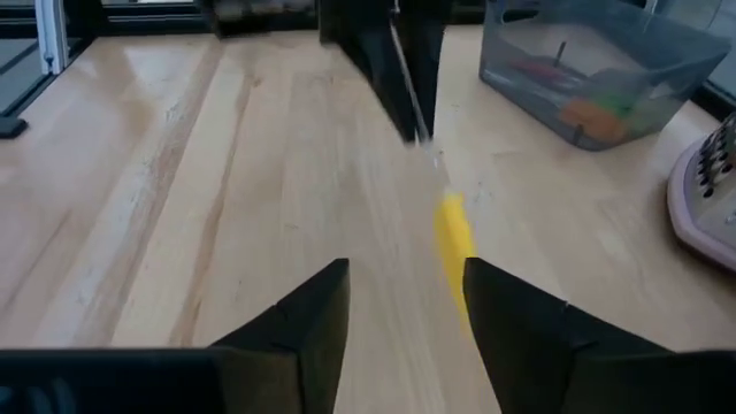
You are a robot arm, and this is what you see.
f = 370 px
pixel (188, 292) camera range - 24.0 cm
pixel (327, 237) → pixel (361, 332) length - 7.8 cm
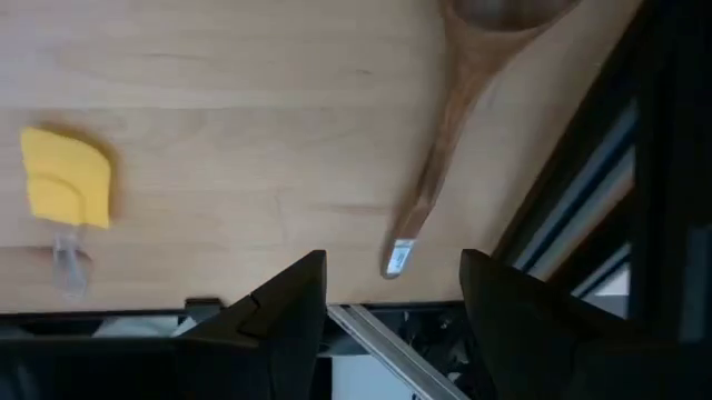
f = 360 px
pixel (248, 115) camera range - 15.0 cm
pixel (348, 295) → pixel (31, 96) length - 22.5 cm
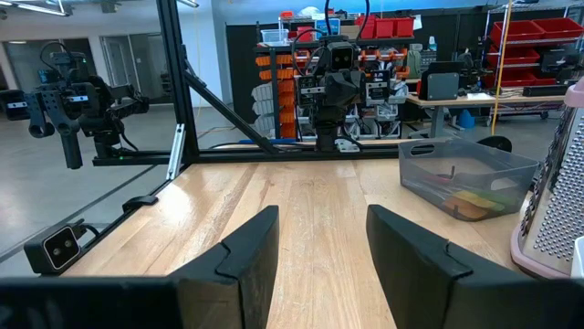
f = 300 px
pixel (67, 76) camera range - 65.7 cm
pixel (359, 90) → pixel (177, 100) length - 45.2 cm
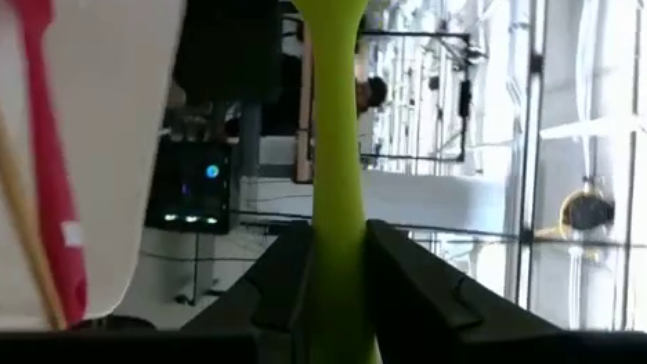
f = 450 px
pixel (409, 61) camera range - 347.8 cm
pixel (409, 61) → pixel (528, 251) length - 161.6 cm
